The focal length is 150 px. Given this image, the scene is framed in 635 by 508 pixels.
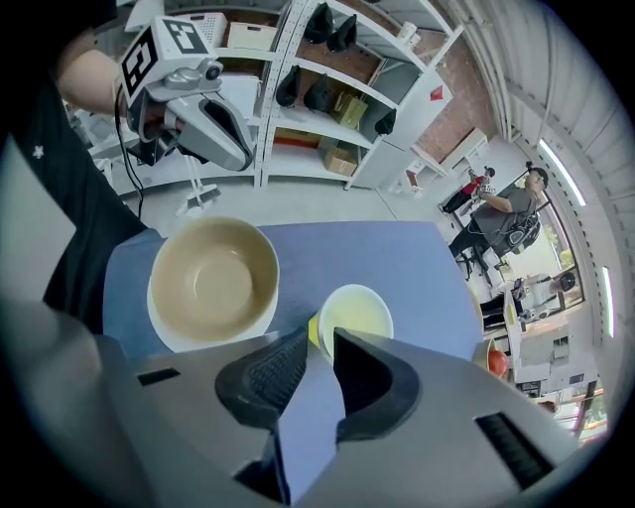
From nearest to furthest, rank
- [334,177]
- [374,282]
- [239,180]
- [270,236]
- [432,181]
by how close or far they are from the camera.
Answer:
[270,236]
[374,282]
[239,180]
[334,177]
[432,181]

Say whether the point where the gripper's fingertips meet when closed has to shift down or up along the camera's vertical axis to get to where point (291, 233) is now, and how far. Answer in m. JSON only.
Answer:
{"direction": "up", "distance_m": 0.085}

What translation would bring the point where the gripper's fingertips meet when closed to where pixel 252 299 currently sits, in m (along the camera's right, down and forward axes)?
(-0.070, -0.002, 0.052)

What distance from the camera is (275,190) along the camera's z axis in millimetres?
1321

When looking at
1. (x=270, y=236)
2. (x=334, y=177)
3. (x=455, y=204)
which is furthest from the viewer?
(x=455, y=204)

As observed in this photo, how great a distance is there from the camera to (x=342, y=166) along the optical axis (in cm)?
141.8

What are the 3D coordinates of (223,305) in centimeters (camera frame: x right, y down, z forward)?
(-10.8, 5.7, 14.6)

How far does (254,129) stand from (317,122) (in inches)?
20.27

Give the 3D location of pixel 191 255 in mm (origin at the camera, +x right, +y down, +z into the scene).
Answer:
(-148, 2, 142)

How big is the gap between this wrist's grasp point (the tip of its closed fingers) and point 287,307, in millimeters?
83

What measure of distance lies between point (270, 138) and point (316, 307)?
1.217 meters

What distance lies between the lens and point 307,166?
1.376 metres

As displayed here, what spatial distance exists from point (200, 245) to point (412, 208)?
280.5 centimetres

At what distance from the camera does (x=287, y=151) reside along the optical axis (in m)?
1.372

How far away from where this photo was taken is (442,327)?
26.4 cm

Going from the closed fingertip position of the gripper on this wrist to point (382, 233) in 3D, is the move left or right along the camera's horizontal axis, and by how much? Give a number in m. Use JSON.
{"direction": "right", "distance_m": 0.142}

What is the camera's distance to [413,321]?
0.242 m

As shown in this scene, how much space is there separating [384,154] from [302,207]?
3.554ft

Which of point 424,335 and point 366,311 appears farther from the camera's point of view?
point 424,335

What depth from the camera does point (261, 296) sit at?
15.8 cm

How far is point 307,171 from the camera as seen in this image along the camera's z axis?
1.346 m

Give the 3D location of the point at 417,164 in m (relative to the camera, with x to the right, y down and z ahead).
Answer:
(1.364, -1.271, 1.713)

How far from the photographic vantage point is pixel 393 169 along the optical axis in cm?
164.8

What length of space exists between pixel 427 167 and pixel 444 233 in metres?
1.319

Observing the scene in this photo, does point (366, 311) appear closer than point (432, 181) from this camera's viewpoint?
Yes

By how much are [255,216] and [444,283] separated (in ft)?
4.067

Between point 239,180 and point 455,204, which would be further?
point 455,204
